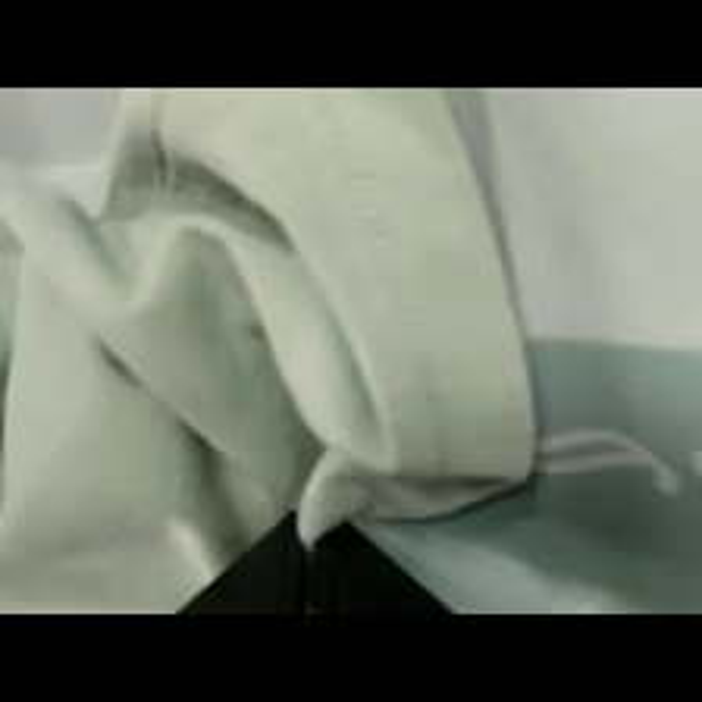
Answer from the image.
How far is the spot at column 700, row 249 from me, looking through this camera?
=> 9.1 centimeters
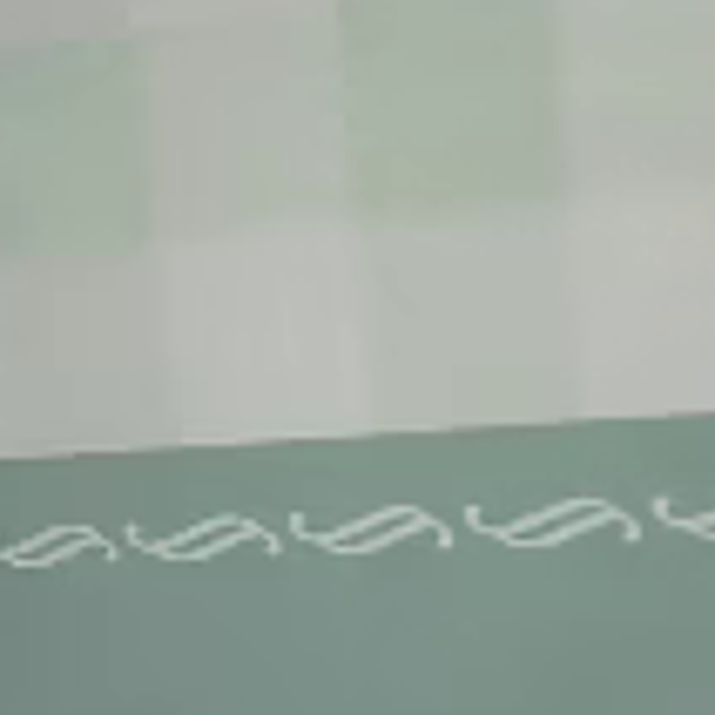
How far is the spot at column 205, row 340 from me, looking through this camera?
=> 31.1 centimeters
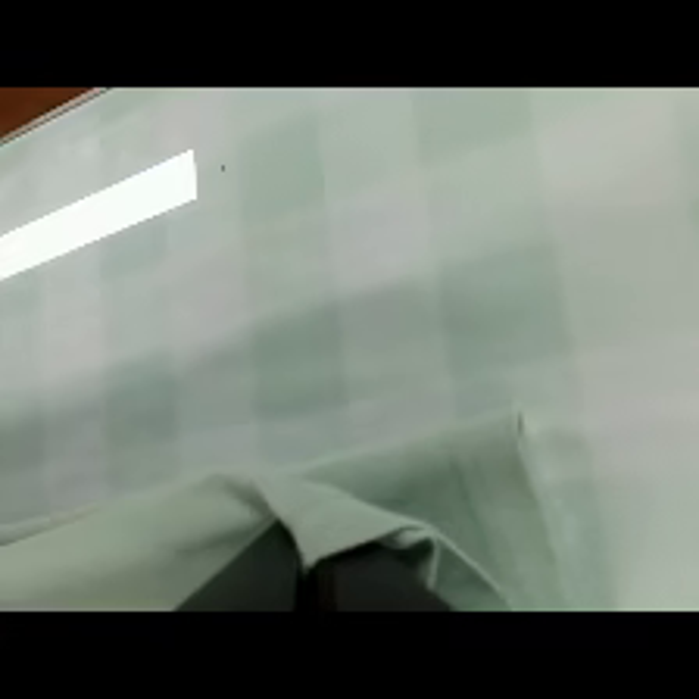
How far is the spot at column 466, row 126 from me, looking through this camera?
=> 24.8 centimeters
